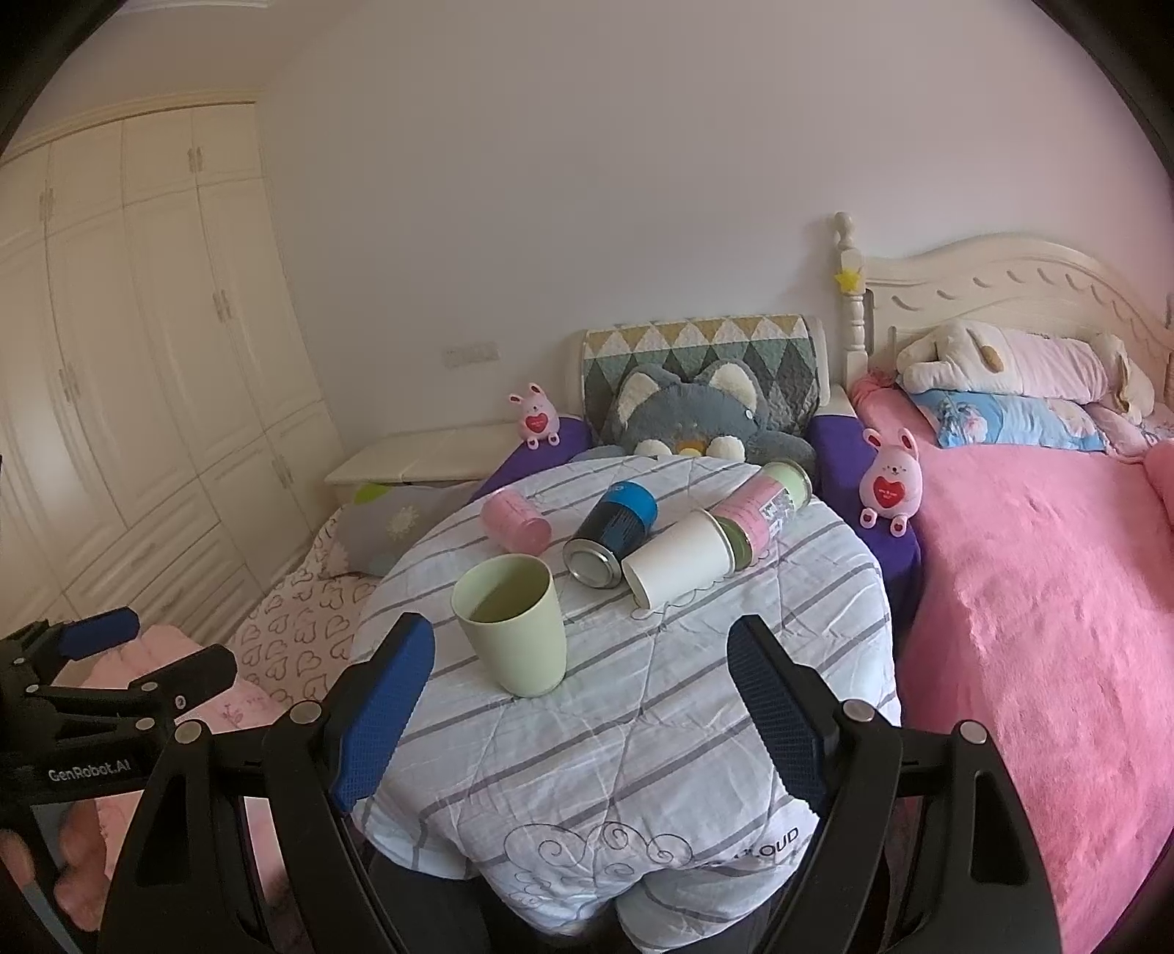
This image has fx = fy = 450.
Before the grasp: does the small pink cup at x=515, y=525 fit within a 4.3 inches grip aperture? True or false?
True
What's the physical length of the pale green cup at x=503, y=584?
11.7 centimeters
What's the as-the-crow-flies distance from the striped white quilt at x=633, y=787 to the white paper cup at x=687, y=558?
20.5 centimeters
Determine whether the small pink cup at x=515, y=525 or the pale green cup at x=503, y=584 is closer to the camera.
The pale green cup
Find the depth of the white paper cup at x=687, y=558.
39.8 centimeters
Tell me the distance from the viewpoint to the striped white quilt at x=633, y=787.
26.3 centimeters
